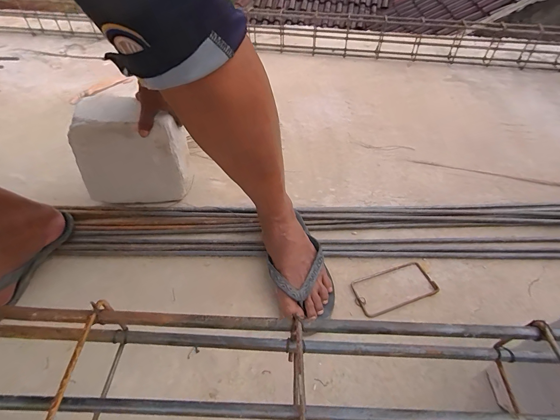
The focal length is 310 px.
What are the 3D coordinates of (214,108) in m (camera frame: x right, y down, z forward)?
(-0.069, -0.107, 0.325)

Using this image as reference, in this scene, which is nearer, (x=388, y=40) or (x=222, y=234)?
(x=222, y=234)

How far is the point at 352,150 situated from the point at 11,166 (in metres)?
0.92

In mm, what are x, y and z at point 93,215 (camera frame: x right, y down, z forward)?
(-408, 12, 677)

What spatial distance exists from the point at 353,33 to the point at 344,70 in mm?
174

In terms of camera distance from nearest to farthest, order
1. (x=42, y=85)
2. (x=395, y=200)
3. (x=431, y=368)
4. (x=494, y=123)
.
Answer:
1. (x=431, y=368)
2. (x=395, y=200)
3. (x=494, y=123)
4. (x=42, y=85)

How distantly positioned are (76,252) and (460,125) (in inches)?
44.58

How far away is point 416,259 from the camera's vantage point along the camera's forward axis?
62.3cm

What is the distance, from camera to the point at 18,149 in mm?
867

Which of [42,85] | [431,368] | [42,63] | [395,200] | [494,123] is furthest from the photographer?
[42,63]

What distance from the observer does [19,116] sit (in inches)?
38.66

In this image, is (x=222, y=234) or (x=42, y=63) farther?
(x=42, y=63)

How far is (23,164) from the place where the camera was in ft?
2.71

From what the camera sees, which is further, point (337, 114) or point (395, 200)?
point (337, 114)

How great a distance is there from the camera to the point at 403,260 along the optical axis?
619mm

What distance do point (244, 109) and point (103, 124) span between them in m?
0.38

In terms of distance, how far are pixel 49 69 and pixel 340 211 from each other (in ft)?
4.42

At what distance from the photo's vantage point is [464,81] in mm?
1286

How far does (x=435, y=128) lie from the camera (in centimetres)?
98.0

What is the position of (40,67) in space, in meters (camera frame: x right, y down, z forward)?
(-0.983, -0.585, 1.268)

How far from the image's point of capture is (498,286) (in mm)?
583

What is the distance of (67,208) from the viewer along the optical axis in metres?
0.68

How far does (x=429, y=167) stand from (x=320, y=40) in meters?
0.94
